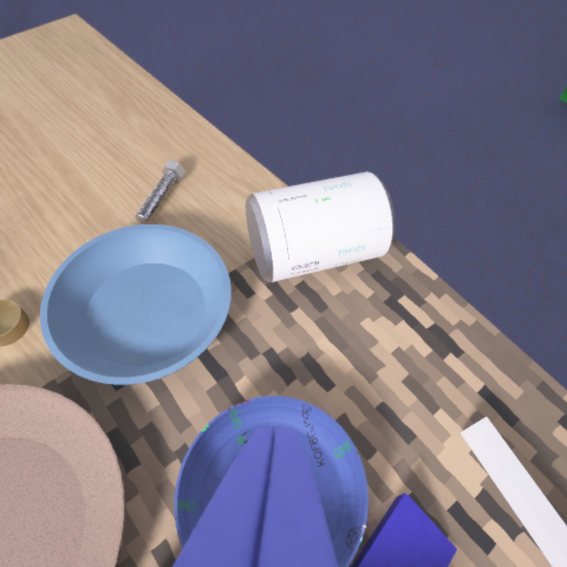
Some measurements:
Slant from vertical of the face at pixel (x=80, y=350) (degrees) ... 41
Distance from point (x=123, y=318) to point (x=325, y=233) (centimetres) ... 17.6
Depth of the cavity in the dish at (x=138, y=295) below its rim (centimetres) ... 2.5
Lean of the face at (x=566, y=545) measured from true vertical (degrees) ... 90
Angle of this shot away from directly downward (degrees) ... 32
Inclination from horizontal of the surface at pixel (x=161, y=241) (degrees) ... 56
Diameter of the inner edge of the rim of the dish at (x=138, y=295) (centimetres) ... 13.1
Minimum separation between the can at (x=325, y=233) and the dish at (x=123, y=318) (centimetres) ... 2.8
